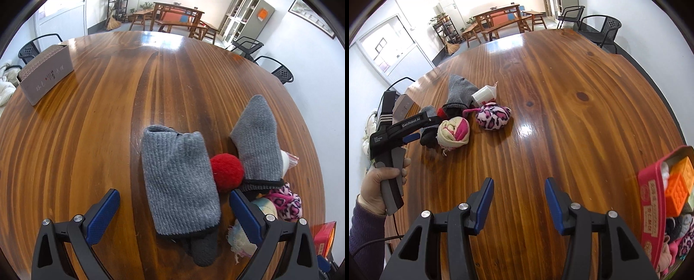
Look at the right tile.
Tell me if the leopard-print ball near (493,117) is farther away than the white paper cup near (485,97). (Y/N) N
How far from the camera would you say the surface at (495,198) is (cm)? 19.3 centimetres
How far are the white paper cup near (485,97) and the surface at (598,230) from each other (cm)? 26.8 centimetres
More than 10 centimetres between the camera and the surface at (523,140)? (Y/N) Y
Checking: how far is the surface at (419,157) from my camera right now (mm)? 263 millimetres
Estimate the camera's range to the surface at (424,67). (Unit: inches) 71.8 inches
